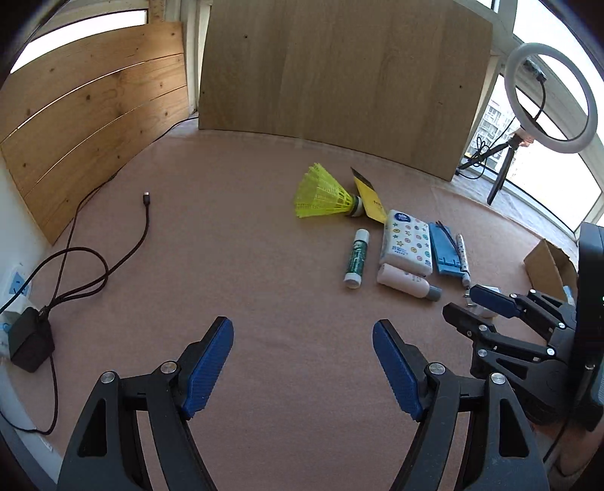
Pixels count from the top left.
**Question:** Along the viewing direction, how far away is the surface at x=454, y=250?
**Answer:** 9.7 in

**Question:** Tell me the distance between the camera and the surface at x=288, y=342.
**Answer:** 7.0 in

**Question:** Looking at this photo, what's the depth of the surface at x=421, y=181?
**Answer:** 14.7 in

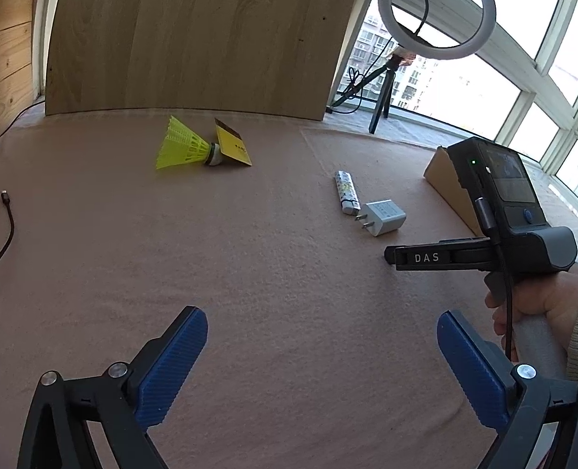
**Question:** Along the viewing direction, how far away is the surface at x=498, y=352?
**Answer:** 2.6 in

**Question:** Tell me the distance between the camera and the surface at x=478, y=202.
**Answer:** 6.4 in

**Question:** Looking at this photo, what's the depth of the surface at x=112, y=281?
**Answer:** 7.5 in

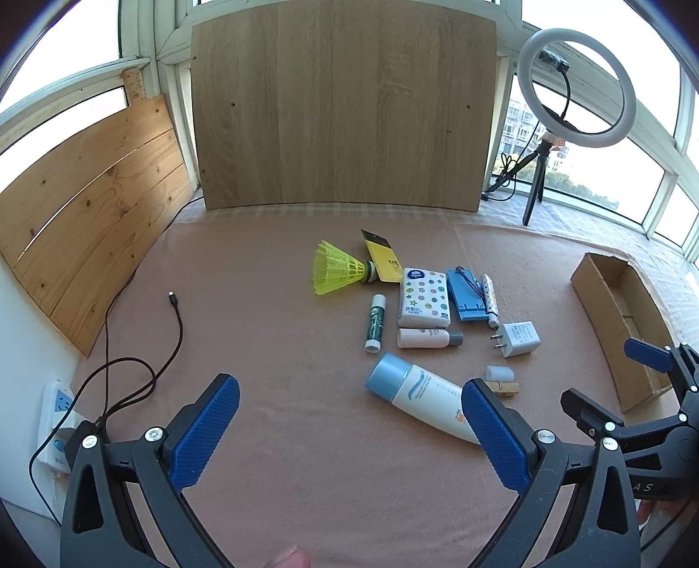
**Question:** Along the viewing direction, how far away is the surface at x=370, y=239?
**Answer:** 14.4 in

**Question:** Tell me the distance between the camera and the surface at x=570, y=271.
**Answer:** 14.5 in

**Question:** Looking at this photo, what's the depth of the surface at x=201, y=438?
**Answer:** 2.8 in

